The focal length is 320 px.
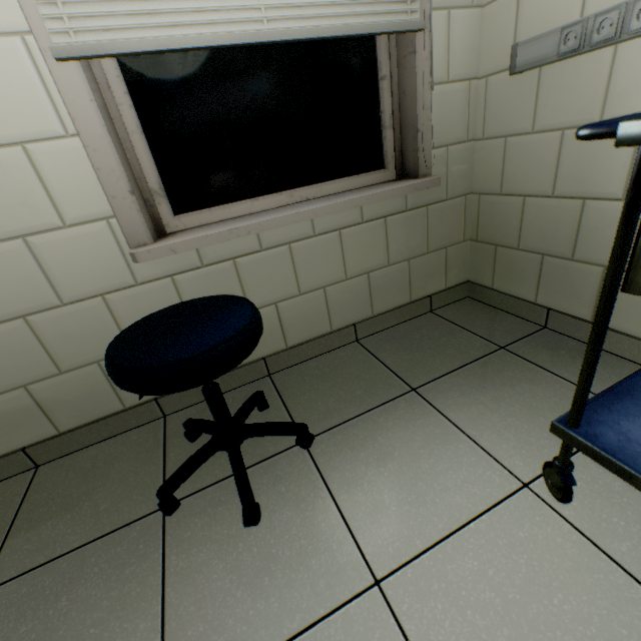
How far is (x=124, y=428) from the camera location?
4.59 ft

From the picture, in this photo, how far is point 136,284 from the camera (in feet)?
4.03

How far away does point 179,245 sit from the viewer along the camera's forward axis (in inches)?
45.1

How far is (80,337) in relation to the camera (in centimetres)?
122

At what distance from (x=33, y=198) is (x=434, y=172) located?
161 centimetres

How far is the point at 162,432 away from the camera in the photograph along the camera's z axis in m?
1.37

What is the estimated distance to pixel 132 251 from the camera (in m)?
1.11

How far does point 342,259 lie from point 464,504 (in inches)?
42.4

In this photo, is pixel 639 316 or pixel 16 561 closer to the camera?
pixel 16 561

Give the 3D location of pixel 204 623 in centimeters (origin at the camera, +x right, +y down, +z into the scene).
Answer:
(-28, 72, 76)

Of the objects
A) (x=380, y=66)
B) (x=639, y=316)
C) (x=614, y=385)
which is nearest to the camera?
(x=614, y=385)

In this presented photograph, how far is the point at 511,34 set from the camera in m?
1.30

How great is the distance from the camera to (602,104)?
111cm

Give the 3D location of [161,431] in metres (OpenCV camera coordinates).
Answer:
(-0.68, 0.48, 1.38)

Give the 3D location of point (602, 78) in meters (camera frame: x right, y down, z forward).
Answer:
(0.96, -0.82, 1.09)

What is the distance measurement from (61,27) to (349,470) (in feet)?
5.06

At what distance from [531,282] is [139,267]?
5.76 feet

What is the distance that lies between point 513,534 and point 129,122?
5.67 feet

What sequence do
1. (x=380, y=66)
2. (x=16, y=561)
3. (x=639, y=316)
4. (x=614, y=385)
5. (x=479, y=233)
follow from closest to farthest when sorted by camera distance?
(x=614, y=385) → (x=16, y=561) → (x=639, y=316) → (x=380, y=66) → (x=479, y=233)

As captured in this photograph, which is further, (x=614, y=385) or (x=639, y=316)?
(x=639, y=316)

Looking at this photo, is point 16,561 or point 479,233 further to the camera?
point 479,233

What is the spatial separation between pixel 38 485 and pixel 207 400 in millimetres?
842

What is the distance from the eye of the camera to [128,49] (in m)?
0.94
